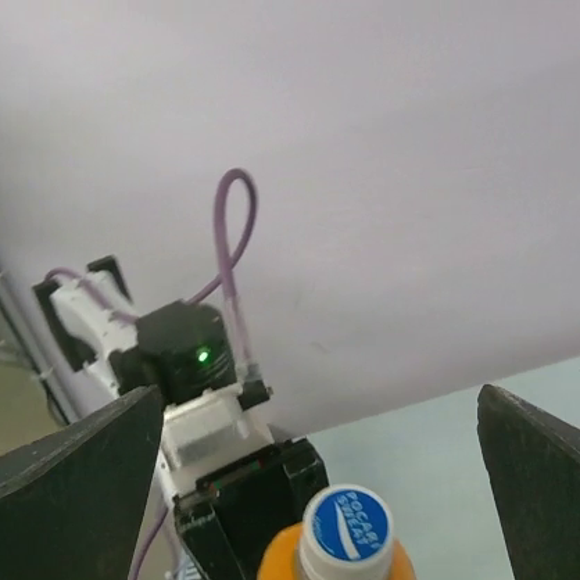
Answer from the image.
<question>Please say distance from gripper finger tip until the bottle.</question>
<answer>63 millimeters</answer>
<question>lateral delta fingertips to the dark blue label</question>
<answer>10 millimeters right</answer>
